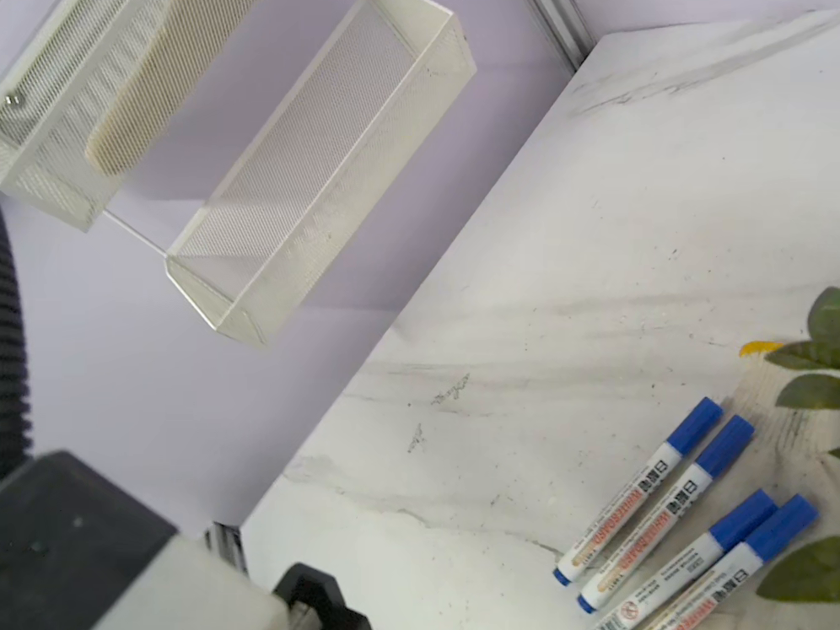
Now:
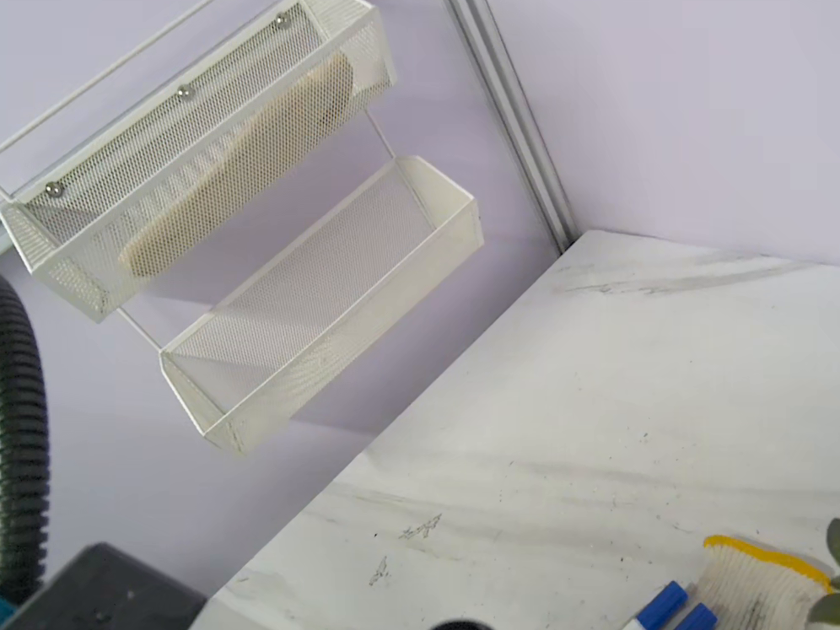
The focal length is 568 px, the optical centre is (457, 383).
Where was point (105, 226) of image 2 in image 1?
[57, 120]
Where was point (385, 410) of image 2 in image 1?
[407, 282]
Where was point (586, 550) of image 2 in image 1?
[615, 383]
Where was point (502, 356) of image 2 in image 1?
[518, 200]
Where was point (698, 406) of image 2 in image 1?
[733, 208]
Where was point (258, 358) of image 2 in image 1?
[264, 245]
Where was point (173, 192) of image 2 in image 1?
[120, 70]
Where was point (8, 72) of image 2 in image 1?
out of view
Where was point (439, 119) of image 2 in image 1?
out of view
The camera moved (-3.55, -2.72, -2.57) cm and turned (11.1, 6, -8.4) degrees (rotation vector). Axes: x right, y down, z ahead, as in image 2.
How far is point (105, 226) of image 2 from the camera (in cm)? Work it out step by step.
Match in image 1: (57, 120)
Lens distortion: small, but non-square pixels can throw off triangulation
Depth ≈ 41.3 cm
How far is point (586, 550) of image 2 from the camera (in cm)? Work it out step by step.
Match in image 1: (615, 383)
Lens distortion: small, but non-square pixels can throw off triangulation
Depth ≈ 43.8 cm
